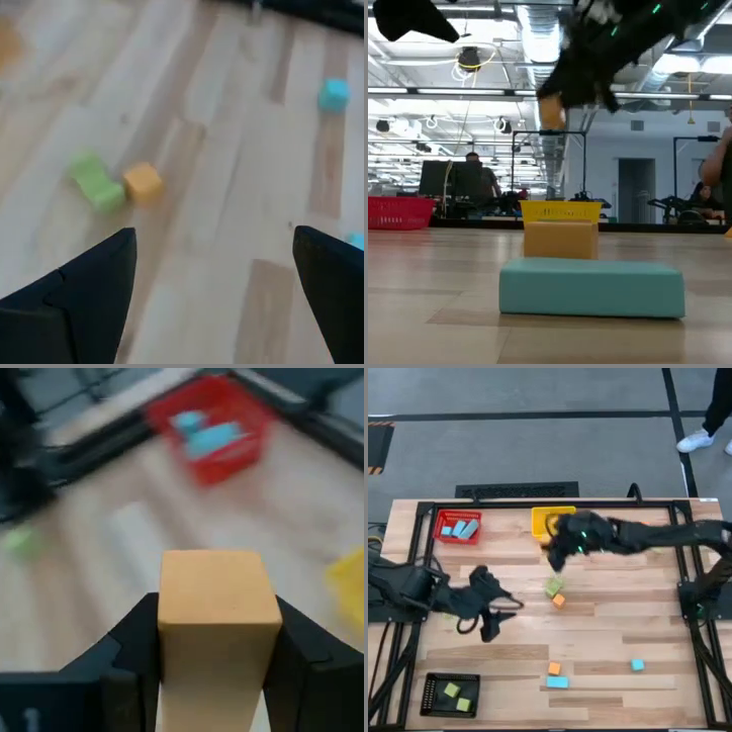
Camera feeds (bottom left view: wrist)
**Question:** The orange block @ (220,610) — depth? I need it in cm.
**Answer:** 7.8 cm

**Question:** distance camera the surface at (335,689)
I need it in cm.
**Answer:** 5.3 cm

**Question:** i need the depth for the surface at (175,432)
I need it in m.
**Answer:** 0.475 m

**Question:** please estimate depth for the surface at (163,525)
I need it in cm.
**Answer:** 40.2 cm

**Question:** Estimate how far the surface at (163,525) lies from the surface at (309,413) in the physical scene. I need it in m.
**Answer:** 0.241 m

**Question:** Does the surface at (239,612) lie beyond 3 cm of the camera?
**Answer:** yes

